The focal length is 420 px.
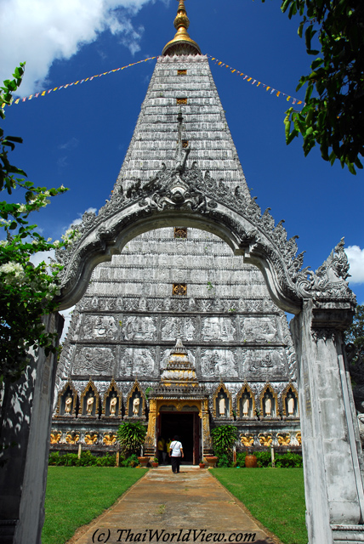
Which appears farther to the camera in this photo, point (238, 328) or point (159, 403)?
point (238, 328)

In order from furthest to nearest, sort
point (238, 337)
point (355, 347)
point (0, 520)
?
point (238, 337)
point (355, 347)
point (0, 520)

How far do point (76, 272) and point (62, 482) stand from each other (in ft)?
25.1

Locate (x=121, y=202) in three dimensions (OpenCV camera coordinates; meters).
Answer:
(-0.87, -0.99, 6.02)

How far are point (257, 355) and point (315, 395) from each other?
1961 cm

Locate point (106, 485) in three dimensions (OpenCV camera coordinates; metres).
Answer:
(-1.82, 5.16, 10.19)

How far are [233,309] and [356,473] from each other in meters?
21.4

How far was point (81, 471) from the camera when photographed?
45.1 feet

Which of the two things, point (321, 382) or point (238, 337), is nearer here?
point (321, 382)

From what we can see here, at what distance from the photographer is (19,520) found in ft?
14.6

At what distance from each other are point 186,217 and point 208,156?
2908 cm

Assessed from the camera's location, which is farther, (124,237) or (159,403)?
(159,403)

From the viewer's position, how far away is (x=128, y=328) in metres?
25.4

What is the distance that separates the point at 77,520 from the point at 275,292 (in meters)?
4.62

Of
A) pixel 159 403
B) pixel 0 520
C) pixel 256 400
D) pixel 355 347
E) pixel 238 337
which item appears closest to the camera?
pixel 0 520

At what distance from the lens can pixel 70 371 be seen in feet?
76.0

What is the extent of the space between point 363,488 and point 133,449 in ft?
44.6

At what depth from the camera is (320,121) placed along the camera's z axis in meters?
3.59

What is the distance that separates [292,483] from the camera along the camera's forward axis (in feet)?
36.0

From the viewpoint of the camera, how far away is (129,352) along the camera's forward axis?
80.0 ft

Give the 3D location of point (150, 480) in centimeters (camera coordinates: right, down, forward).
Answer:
(-89, 582, 1176)

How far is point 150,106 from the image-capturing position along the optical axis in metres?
36.9

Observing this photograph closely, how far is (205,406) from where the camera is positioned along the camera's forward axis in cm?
1742
